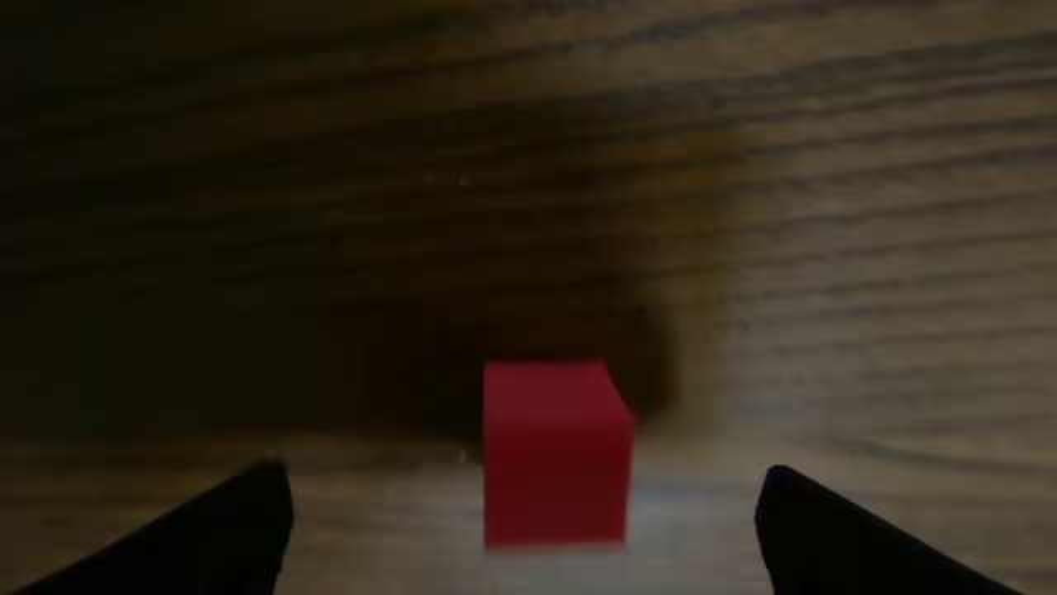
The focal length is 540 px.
[request] Quick check: the red cube at pixel column 555, row 450 wider than 4 cm? Write 1 for yes and 0 for no.
[reply] 0
[request] I'd like the distance from the camera to the red cube at pixel column 555, row 450. Answer in centimetres.
[reply] 9.2 cm.
